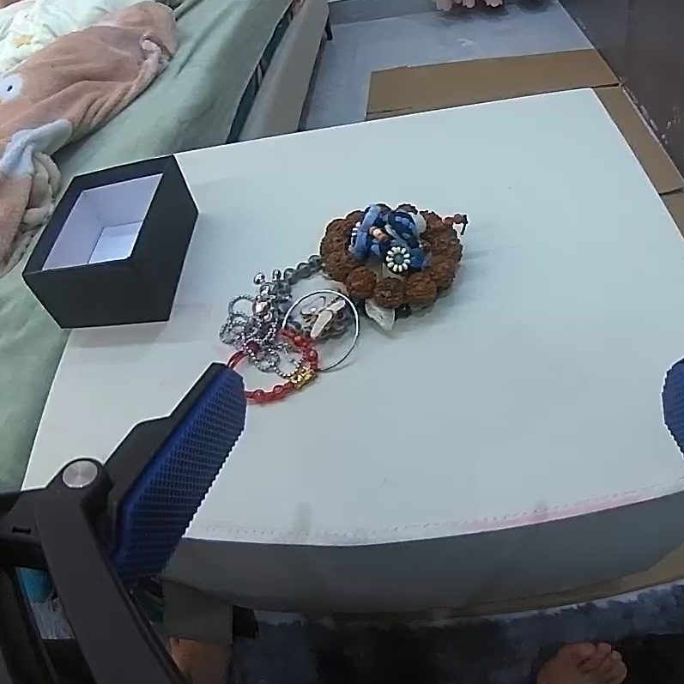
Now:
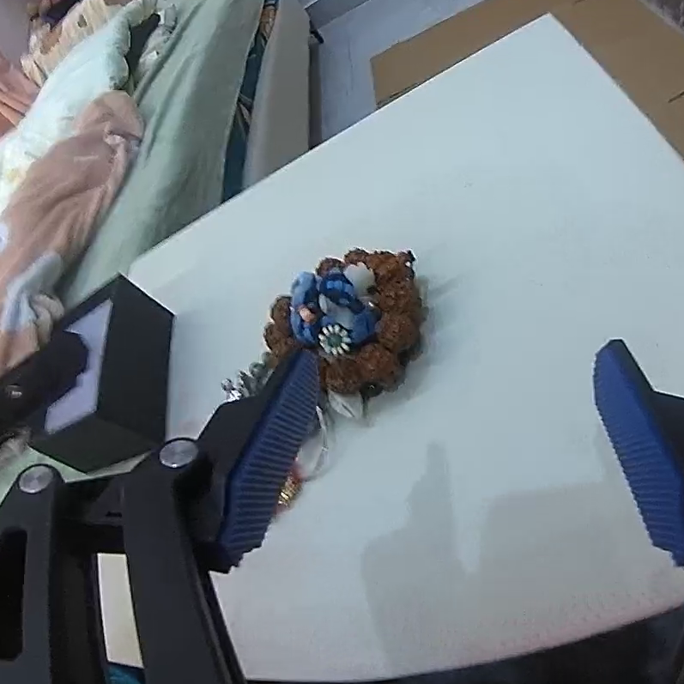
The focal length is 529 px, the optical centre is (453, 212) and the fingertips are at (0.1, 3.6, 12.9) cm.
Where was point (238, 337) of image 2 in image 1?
[263, 250]
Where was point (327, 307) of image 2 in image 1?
[392, 234]
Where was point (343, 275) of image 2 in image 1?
[409, 216]
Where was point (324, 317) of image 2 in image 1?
[393, 239]
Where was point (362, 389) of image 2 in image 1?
[398, 308]
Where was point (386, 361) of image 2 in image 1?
[430, 288]
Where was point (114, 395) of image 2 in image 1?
[147, 254]
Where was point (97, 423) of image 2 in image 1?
[123, 272]
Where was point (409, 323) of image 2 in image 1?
[452, 267]
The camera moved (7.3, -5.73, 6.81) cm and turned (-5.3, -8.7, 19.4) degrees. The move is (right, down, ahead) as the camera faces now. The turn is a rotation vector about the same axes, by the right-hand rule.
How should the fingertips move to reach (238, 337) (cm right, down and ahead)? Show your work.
In image 1: (263, 250)
Lens distortion: too large to triangulate
Depth ≈ 31.8 cm
Right of the camera ≈ -14.0 cm
Down from the camera ≈ 8.2 cm
Offset = (right, down, depth) - fingertips = (-14.0, 8.2, 31.8) - (0.1, 3.6, 12.9) = (-14.1, 4.6, 18.9) cm
Between the fingers? no
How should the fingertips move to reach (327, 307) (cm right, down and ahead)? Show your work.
In image 1: (392, 234)
Lens distortion: small
Without the rotation = (392, 234) rotated by (5.3, 8.7, -19.4) degrees = (474, 191)
Parallax in x = 474 - 327 = 147 px
Pixels from centre = 474 - 453 = 21 px
Depth = (focal length * move right - pixels from centre * move ahead) / parallax = (529 * 7.3 - 21 * 6.81) / 147 = (3861.7 - 143.01) / 147 = 3718.69 / 147 = 25.3 cm
Right of the camera ≈ -6.2 cm
Down from the camera ≈ 4.7 cm
Offset = (right, down, depth) - fingertips = (-6.2, 4.7, 25.3) - (0.1, 3.6, 12.9) = (-6.3, 1.1, 12.4) cm
Between the fingers? no
